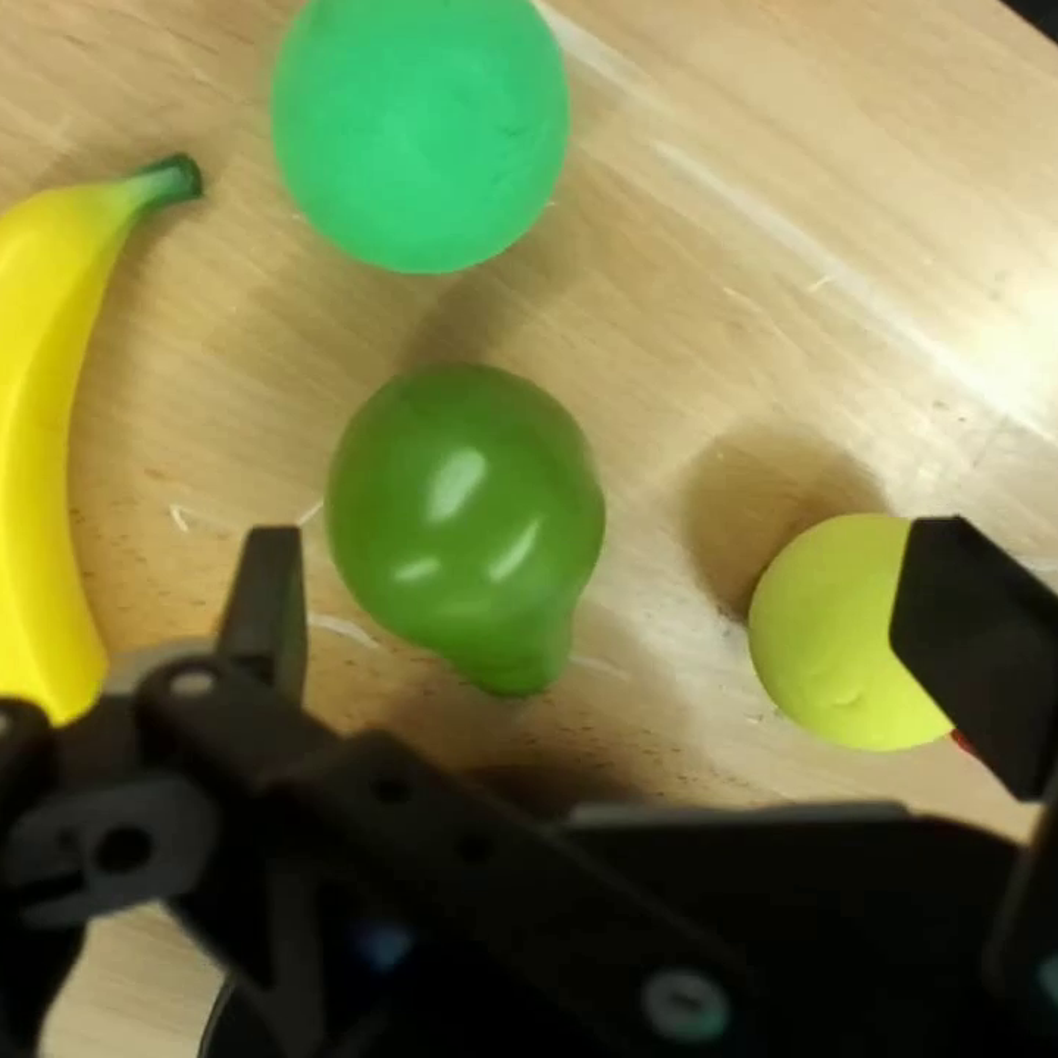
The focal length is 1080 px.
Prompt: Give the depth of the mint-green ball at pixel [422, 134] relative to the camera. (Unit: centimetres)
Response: 20.9 centimetres.

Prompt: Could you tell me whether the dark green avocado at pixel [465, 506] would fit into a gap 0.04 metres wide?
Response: No.

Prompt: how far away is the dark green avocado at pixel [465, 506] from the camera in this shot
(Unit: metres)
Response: 0.223 metres.

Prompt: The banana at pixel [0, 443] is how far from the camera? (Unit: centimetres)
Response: 23.7 centimetres.

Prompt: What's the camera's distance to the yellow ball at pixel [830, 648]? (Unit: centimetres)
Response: 25.5 centimetres.

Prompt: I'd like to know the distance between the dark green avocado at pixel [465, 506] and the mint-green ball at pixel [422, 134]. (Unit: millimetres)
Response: 74 millimetres.

